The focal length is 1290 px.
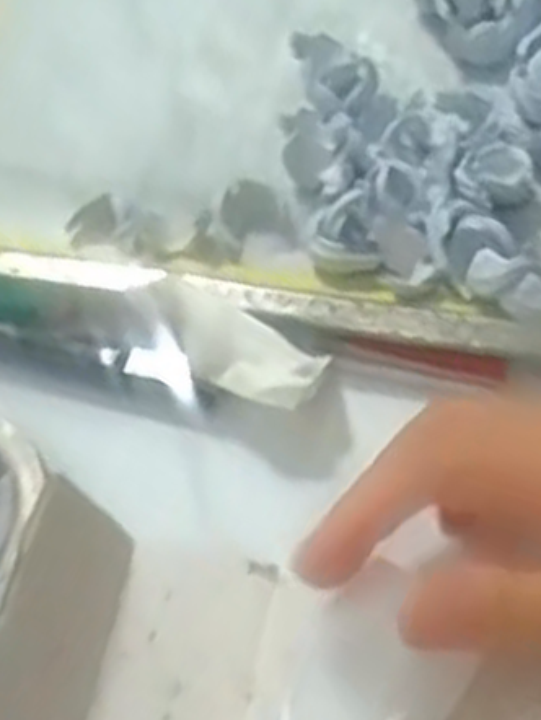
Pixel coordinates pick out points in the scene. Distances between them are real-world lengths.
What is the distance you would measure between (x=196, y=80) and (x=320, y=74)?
2.01 inches

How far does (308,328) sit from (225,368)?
3.1 centimetres

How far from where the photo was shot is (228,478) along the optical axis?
1.331 ft

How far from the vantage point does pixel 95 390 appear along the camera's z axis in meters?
0.430

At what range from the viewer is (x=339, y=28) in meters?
0.504

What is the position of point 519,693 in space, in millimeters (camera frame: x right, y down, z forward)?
(70, 94, 354)

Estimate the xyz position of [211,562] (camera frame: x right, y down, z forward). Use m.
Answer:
(-0.018, 0.061, 0.390)

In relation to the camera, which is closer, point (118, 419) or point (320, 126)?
point (118, 419)

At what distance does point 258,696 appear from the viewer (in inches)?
14.44

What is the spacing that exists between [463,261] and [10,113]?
0.188 m

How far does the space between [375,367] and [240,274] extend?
5.8 cm

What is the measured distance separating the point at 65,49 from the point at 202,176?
92mm

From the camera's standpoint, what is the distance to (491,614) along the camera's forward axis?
12.32 inches

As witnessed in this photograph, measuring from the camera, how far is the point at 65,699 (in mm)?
355

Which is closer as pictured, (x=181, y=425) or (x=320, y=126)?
(x=181, y=425)

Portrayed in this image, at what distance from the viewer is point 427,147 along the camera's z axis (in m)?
0.456

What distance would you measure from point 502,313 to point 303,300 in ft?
0.212

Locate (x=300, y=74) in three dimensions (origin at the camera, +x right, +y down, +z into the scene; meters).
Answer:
(0.012, -0.105, 0.482)

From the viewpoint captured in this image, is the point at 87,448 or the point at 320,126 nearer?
the point at 87,448

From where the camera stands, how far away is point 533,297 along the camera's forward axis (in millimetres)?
410

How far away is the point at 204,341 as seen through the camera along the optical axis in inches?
16.14
